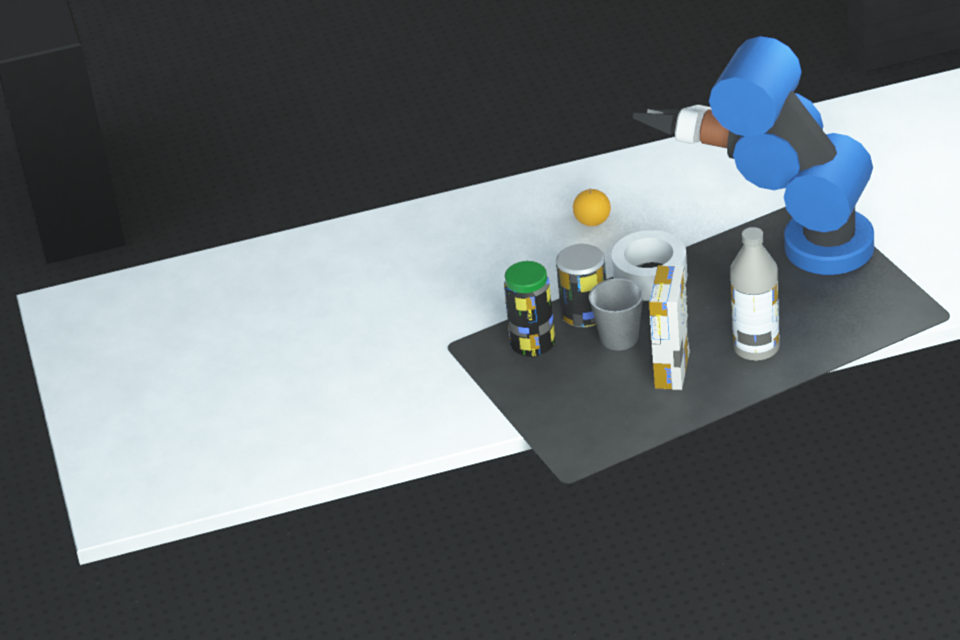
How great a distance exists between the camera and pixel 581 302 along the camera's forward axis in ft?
13.290

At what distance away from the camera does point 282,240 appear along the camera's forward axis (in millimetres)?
4331

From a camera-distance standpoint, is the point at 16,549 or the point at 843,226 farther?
the point at 16,549

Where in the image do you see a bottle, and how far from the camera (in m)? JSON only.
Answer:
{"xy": [754, 299], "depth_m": 3.917}

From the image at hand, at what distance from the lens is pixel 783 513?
15.419 feet

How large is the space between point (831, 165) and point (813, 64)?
1.754 m

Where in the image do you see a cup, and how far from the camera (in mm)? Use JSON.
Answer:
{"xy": [617, 312], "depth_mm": 3975}

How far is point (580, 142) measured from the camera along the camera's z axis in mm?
5618

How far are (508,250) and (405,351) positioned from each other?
0.281 m

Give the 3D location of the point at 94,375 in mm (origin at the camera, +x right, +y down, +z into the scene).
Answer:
(-589, 85, 4109)

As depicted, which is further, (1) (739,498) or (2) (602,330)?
(1) (739,498)

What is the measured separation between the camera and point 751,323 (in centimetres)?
394.7

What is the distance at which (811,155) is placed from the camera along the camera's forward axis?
4.043m

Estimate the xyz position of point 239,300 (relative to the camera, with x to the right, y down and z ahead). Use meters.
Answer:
(-0.377, -0.031, 4.220)

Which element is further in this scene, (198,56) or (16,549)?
(198,56)

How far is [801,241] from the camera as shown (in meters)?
4.145

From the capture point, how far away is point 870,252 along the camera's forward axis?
4141 mm

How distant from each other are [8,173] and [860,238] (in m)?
2.251

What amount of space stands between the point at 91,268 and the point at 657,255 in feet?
5.380
